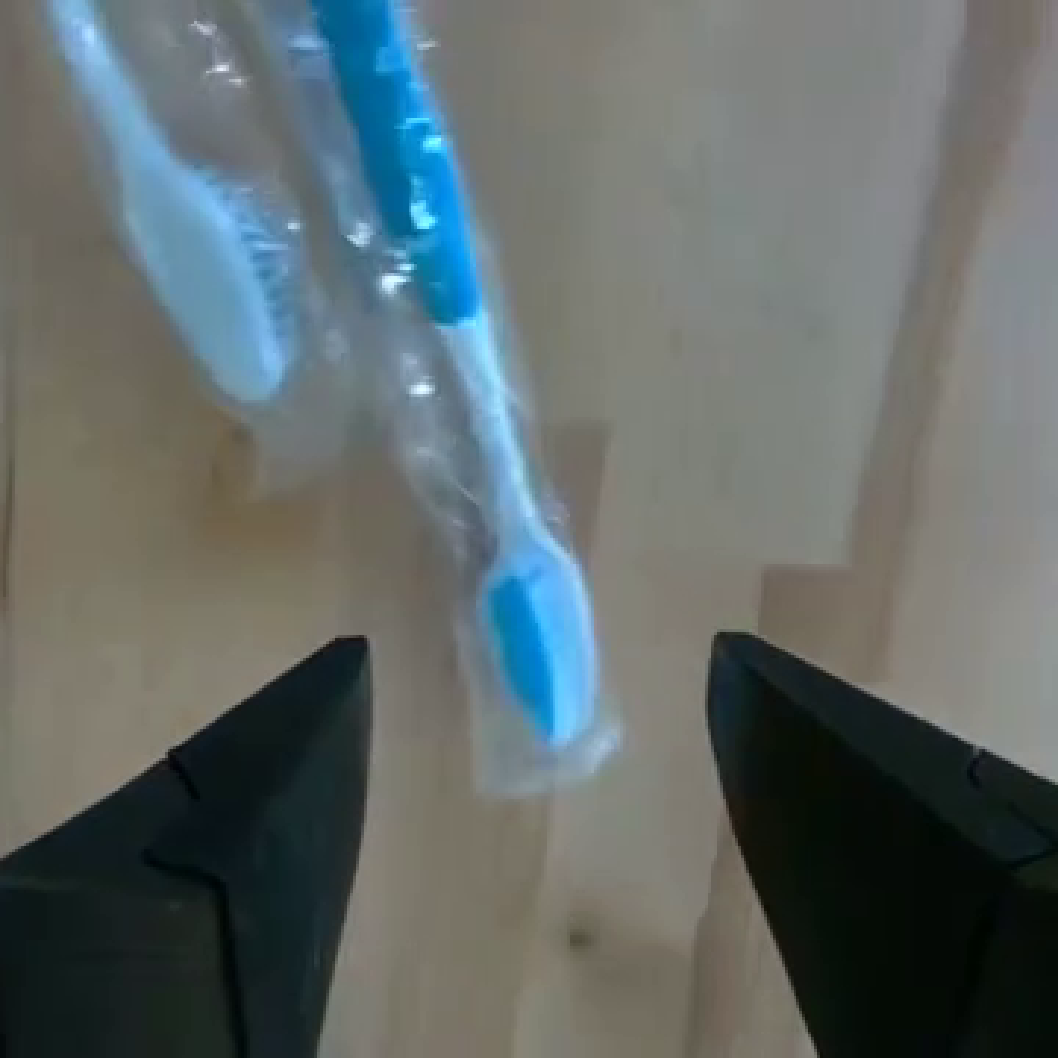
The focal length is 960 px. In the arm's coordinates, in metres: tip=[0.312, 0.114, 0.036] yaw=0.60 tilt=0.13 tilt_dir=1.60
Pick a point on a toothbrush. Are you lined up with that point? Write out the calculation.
Toothbrush: pixel (530, 598)
Where the gripper would land: (530, 600)
Offset right in the picture ≈ 0.001 m
Offset up in the picture ≈ 0.001 m
Picture right, in the arm's axes = (cos(yaw), sin(yaw)) = (cos(0.60), sin(0.60)) = (0.825, 0.565)
Picture up, in the arm's axes = (-sin(yaw), cos(yaw)) = (-0.565, 0.825)
Move = offset right * picture right + offset up * picture up = 0.001 * (0.825, 0.565) + 0.001 * (-0.565, 0.825) = (0.000, 0.001) m
Target = tip + move = (0.312, 0.114) + (0.000, 0.001) = (0.312, 0.115) m
Length of the move = sqrt(0.000^2 + 0.001^2) = 0.001 m
Lined up (within 0.02 m)? 0.001 < 0.02, so yes
